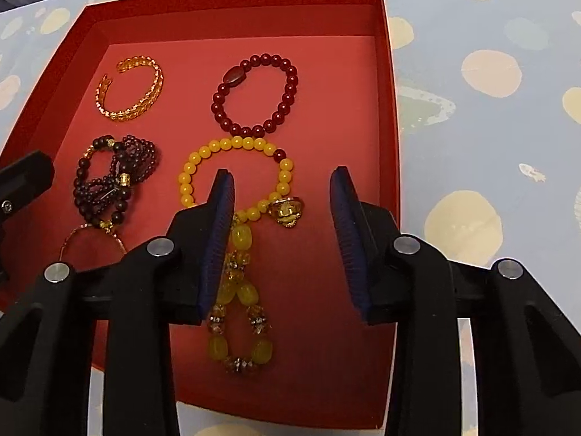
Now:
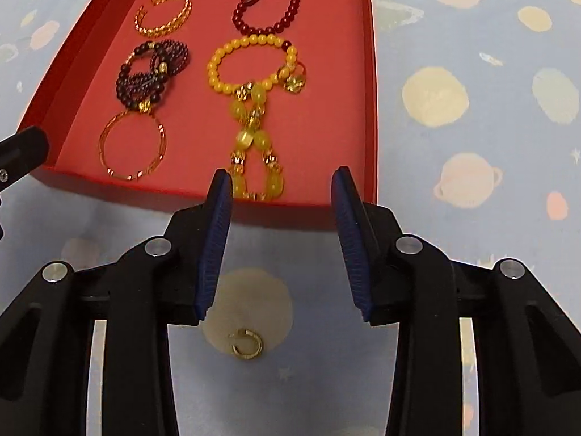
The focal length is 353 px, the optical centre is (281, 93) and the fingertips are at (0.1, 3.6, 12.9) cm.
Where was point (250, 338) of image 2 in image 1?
out of view
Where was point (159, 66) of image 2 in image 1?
[119, 175]
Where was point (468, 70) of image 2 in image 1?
[505, 192]
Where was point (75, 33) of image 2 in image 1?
[34, 99]
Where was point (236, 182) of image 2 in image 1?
[216, 343]
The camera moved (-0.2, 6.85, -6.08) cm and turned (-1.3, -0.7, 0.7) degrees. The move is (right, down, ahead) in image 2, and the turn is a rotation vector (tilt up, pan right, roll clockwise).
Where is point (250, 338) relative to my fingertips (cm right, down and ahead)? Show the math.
Match in image 1: out of view, so can't triangulate
Estimated depth ≈ 15.9 cm
Right of the camera ≈ -1.7 cm
Down from the camera ≈ 13.4 cm
From the fingertips = (right, down, depth) − fingertips = (-1.7, 13.4, 15.9) − (0.1, 3.6, 12.9) = (-1.8, 9.8, 3.0) cm
Would the fingertips close on that exact spot? no
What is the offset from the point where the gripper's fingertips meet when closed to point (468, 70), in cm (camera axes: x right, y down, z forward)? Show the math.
Match in image 1: (505, 192)
Lens distortion: too large to triangulate
Estimated depth ≈ 23.1 cm
Right of the camera ≈ 13.6 cm
Down from the camera ≈ -1.7 cm
From the fingertips = (right, down, depth) − fingertips = (13.6, -1.7, 23.1) − (0.1, 3.6, 12.9) = (13.5, -5.3, 10.2) cm
Would the fingertips close on that exact spot? no
